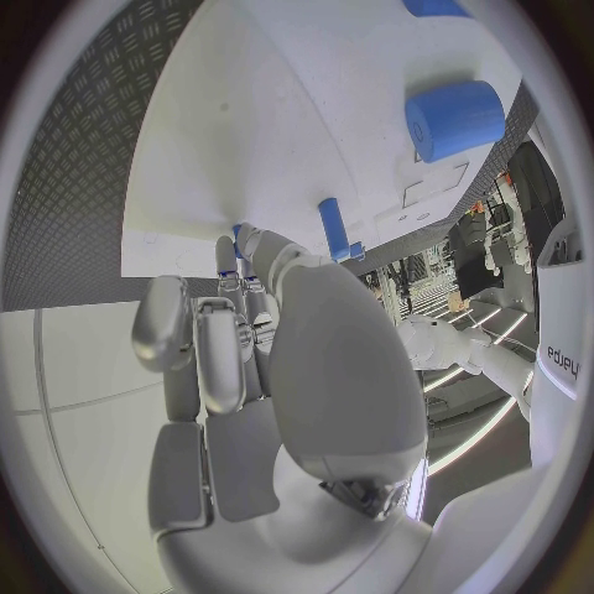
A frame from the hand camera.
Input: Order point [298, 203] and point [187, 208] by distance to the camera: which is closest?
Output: Point [187, 208]
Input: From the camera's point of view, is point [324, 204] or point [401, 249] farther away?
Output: Point [401, 249]
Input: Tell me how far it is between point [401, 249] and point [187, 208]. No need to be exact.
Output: Approx. 52 centimeters
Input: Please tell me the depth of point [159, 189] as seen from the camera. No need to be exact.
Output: Approx. 7 centimeters
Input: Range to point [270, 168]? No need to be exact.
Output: Approx. 9 centimeters
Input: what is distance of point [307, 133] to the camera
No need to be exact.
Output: Approx. 7 centimeters
